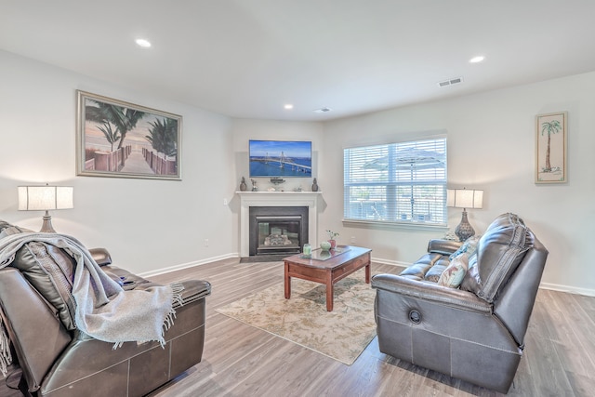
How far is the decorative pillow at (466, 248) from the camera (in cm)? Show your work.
Opposite edges: (452, 260), (476, 235)
True size ≈ 29.8 cm
Size in pixels = √((476 - 452)² + (260 - 235)²) = 35 px
Focal length ≈ 280 px
Distance = focal length × true size / size in pixels = 280 × 29.8 / 35 = 238.4 cm
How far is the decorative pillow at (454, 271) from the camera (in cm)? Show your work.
Opposite edges: (465, 253), (446, 287)
True size ≈ 25.8 cm
Size in pixels = √((465 - 446)² + (287 - 253)²) = 39 px
Distance = focal length × true size / size in pixels = 280 × 25.8 / 39 = 185.2 cm
